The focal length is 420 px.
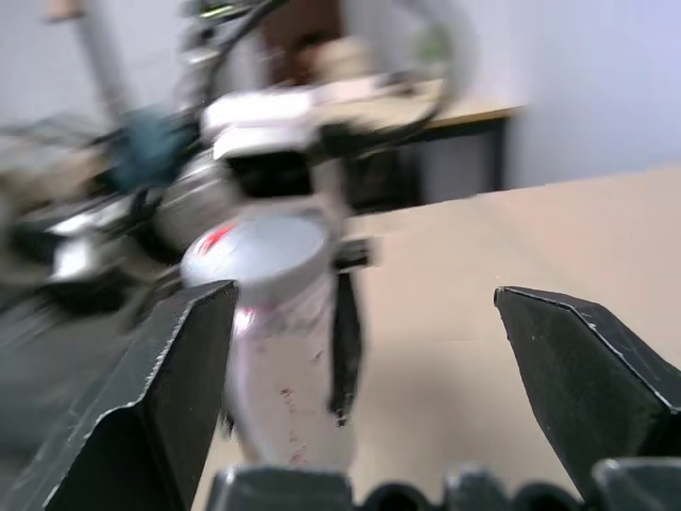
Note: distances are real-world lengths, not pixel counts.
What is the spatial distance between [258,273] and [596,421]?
10.2 cm

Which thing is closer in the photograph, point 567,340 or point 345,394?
point 567,340

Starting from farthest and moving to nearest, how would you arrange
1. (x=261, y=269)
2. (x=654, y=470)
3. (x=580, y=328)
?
1. (x=261, y=269)
2. (x=580, y=328)
3. (x=654, y=470)

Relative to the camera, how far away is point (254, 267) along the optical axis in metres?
0.142

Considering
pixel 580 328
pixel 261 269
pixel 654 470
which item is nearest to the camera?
pixel 654 470

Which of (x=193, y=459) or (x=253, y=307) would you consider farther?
(x=253, y=307)

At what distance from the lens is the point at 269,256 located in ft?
0.482

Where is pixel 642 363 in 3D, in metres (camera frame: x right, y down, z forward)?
(0.047, 0.016, 0.063)

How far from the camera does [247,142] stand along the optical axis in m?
0.171

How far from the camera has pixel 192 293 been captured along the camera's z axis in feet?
0.273

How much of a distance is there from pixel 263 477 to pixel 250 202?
156 mm

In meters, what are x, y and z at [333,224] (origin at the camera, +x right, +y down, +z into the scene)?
(0.000, -0.014, 0.181)

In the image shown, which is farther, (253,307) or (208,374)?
(253,307)

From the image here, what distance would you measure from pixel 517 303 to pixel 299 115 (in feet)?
0.382

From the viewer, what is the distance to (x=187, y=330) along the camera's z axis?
2.79 inches

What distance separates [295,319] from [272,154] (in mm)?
68

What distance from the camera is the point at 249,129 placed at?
0.569 feet

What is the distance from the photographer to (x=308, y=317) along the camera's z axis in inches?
6.12

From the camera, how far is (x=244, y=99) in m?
0.175

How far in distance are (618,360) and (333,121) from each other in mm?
143

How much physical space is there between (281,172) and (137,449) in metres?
0.136

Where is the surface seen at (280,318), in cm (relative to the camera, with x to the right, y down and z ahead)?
(-1.9, 2.2, 14.8)

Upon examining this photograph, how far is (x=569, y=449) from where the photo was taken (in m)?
0.075
